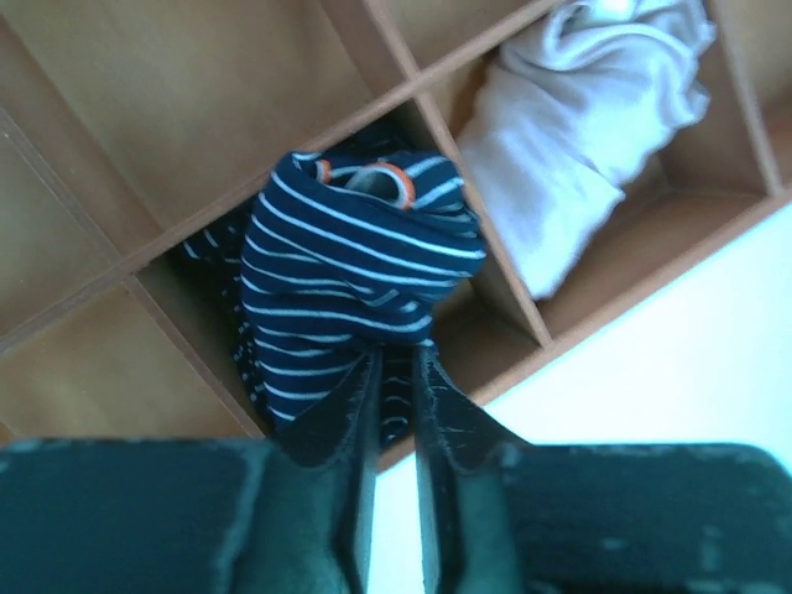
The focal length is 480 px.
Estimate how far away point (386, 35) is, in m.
0.131
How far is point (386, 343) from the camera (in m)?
0.146
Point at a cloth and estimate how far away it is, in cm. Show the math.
Position in the image: (578, 102)
Edges: (500, 50), (641, 169)
Size in pixels = √((641 - 500)² + (169 - 50)²) = 185 px
Actual size ≈ 6.5 cm
Depth = focal length × actual size / size in pixels = 480 × 6.5 / 185 = 16.9 cm
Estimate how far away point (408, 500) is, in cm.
21.7
